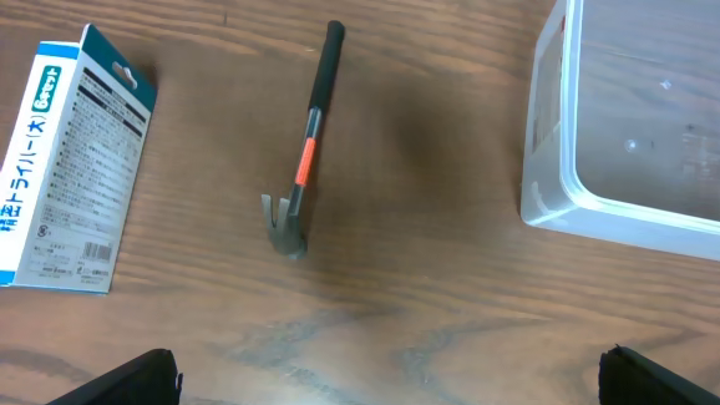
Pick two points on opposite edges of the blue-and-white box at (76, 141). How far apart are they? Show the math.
Actual size ≈ 14.7 cm
Opposite edges: (40, 288), (103, 35)
Apparent size = √((103 - 40)² + (288 - 35)²) = 261 px
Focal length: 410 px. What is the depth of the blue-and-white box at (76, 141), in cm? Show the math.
Distance = focal length · actual size / apparent size = 410 · 14.7 / 261 = 23.1 cm
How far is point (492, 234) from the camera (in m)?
0.294
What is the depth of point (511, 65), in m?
0.326
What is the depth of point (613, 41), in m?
0.339
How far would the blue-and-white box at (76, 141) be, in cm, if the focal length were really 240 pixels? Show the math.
Distance = focal length · actual size / apparent size = 240 · 14.7 / 261 = 13.5 cm
